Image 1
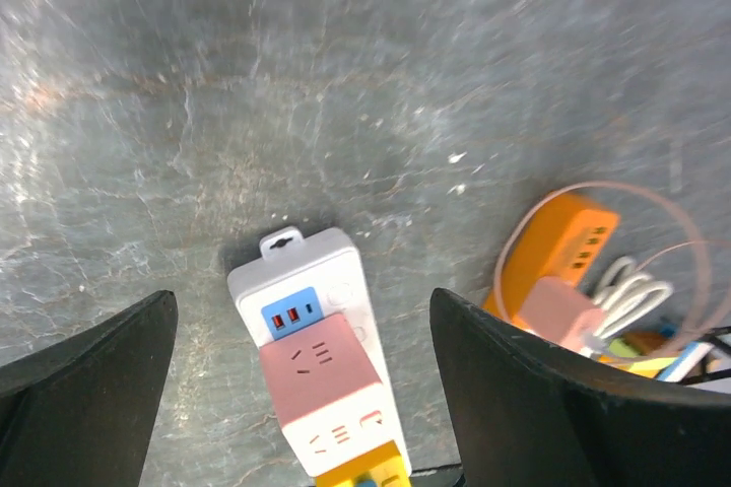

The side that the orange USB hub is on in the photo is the right.
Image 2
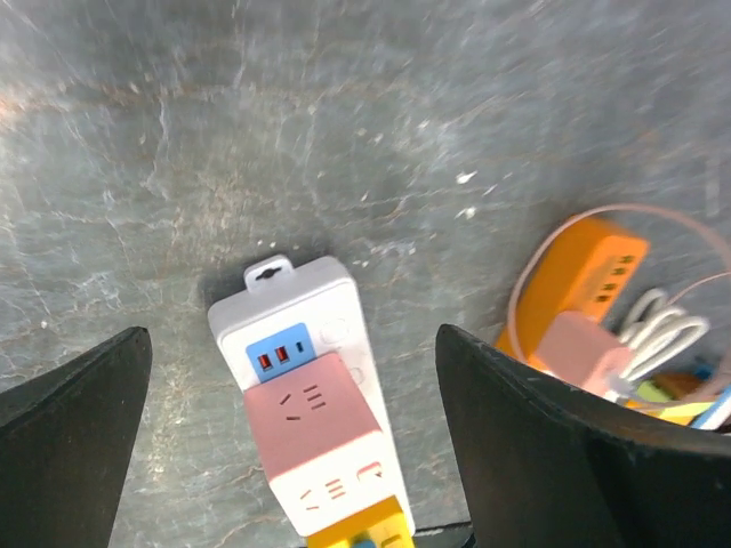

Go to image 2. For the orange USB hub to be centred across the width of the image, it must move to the left.
